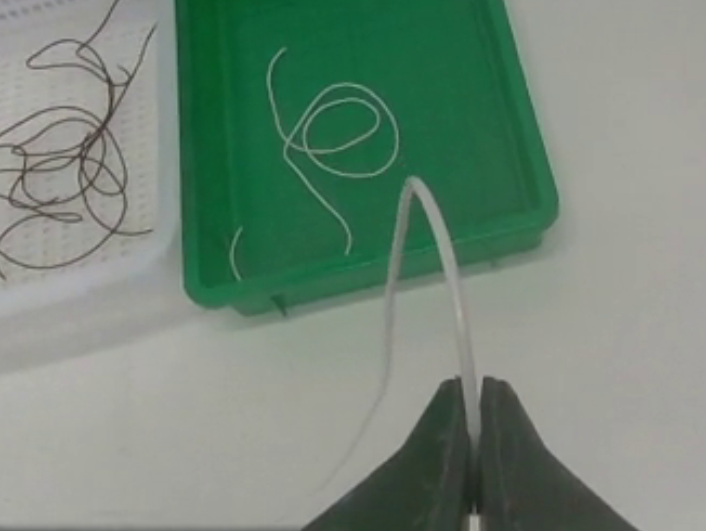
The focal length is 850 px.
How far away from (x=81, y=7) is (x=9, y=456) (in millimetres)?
384

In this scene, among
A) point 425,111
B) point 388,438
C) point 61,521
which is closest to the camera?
point 388,438

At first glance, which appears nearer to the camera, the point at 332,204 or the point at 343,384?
the point at 343,384

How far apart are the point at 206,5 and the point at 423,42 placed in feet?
0.605

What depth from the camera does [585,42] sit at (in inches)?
25.55

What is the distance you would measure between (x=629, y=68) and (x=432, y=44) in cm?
15.7

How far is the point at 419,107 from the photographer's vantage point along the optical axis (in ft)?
2.151

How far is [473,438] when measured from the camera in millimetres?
109

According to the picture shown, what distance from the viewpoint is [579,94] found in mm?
629

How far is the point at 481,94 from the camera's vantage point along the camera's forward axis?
2.116 feet

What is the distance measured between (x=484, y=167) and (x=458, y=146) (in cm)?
2.9

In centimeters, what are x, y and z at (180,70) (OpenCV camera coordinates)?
(-11.9, -13.7, 62.7)

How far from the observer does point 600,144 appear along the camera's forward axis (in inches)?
23.82

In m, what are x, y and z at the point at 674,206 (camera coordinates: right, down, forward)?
(0.224, -0.041, 0.566)

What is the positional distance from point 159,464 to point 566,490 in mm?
527

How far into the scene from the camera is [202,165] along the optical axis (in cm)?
62.9

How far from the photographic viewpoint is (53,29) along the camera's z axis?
2.560ft

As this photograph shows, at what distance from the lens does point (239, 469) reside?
0.566 meters

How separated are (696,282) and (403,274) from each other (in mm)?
197

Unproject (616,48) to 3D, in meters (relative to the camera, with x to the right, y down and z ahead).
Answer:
(0.204, -0.168, 0.639)

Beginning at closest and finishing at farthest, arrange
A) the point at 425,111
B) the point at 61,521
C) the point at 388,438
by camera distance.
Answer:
1. the point at 388,438
2. the point at 61,521
3. the point at 425,111

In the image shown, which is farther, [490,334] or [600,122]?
[600,122]
